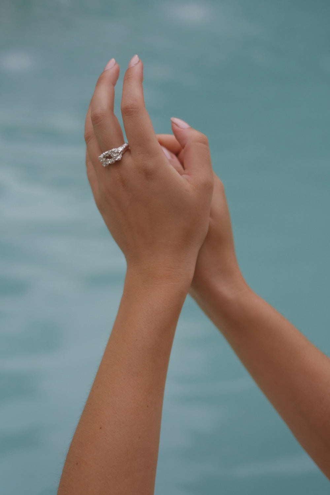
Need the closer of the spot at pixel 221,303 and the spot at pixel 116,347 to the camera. spot at pixel 116,347
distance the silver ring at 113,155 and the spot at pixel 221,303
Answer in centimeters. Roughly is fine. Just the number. 15
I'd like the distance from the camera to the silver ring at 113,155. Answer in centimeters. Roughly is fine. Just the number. 53
